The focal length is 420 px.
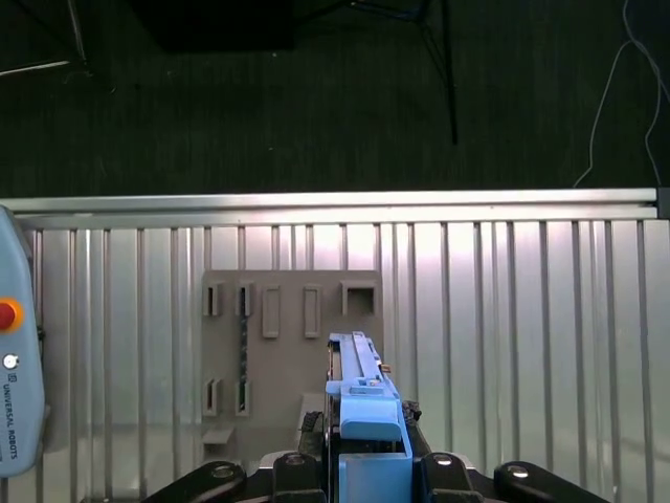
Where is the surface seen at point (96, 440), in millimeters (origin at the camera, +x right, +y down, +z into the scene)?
(-276, 213, 475)

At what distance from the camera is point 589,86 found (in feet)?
4.43

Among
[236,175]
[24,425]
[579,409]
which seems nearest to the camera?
[24,425]

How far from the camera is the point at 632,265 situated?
1.609 feet

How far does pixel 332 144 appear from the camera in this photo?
4.323ft

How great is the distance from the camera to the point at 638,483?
19.12 inches

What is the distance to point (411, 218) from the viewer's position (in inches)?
19.21

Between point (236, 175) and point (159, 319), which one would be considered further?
point (236, 175)

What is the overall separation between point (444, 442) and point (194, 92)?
1.26 m

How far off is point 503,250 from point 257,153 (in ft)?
3.25

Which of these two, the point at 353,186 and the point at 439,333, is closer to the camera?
the point at 439,333

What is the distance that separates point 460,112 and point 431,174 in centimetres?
22.2

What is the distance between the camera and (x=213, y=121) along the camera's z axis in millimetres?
1314

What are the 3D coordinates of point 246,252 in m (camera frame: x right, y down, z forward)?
(-0.103, -0.005, 0.482)

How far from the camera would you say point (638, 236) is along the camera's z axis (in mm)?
492

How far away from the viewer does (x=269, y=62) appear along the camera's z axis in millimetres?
1322

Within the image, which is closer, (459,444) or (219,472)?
(219,472)

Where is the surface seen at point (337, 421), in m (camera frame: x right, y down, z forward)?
(0.001, 0.052, 0.131)

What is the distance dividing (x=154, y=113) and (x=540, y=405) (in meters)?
1.32

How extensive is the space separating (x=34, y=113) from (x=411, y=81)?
47.67 inches

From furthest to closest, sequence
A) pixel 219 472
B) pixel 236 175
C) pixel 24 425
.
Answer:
pixel 236 175 → pixel 24 425 → pixel 219 472

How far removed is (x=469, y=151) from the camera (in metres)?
1.33

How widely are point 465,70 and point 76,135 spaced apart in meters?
1.26
